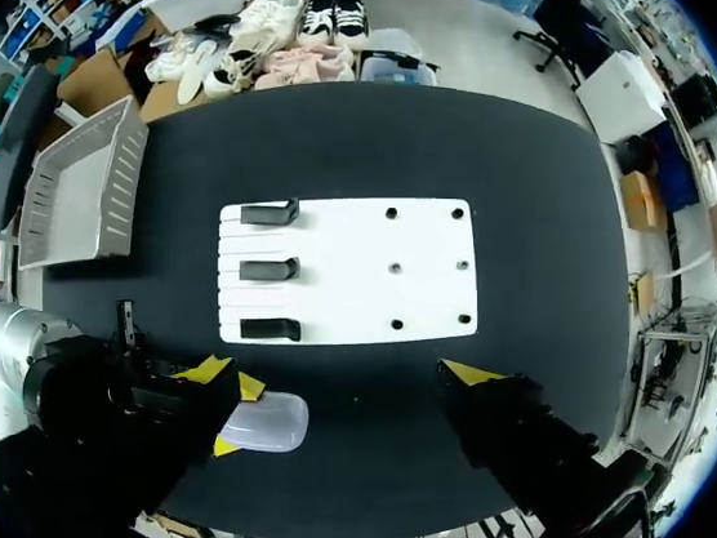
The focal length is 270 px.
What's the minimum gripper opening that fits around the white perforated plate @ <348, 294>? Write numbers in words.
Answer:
Sixteen centimetres
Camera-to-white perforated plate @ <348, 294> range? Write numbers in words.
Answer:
Twenty-nine centimetres
